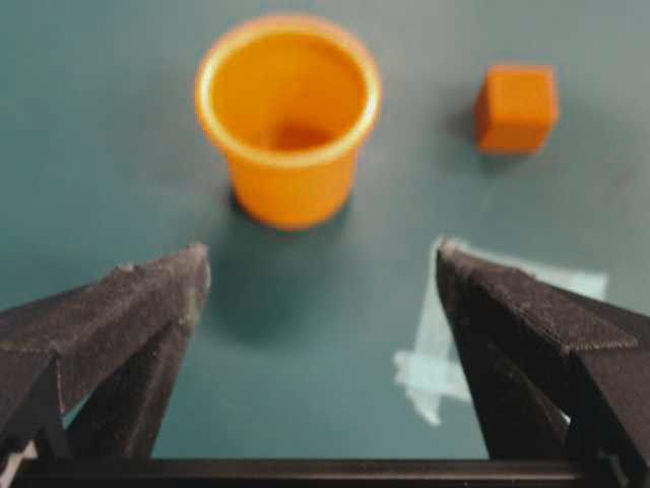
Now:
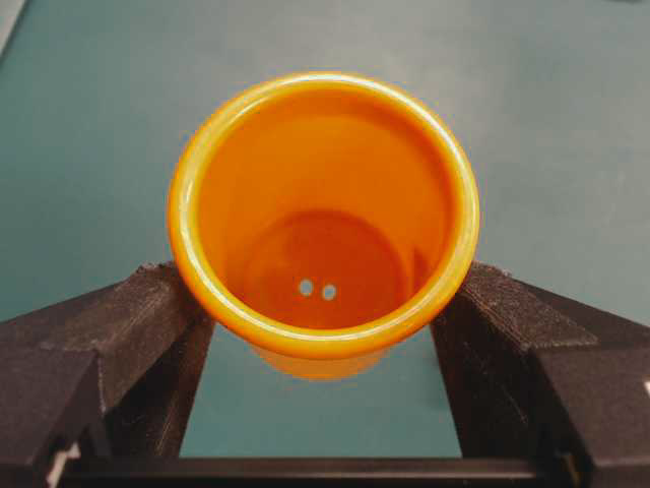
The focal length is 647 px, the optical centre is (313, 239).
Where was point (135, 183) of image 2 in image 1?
out of view
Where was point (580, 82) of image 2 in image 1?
out of view
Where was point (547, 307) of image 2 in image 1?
on the gripper
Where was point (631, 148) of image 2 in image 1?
out of view
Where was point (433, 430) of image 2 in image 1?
[437, 195]
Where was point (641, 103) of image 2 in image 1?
out of view
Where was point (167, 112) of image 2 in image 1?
out of view
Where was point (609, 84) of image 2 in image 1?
out of view
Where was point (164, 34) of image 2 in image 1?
out of view
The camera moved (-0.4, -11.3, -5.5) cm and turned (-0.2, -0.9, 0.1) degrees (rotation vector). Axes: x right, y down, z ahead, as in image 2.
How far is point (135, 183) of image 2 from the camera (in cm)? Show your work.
Match in image 1: out of view, so can't triangulate
Depth by eye ≈ 37.5 cm
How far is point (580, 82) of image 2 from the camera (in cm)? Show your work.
Match in image 1: out of view, so can't triangulate
Depth by eye ≈ 39.8 cm
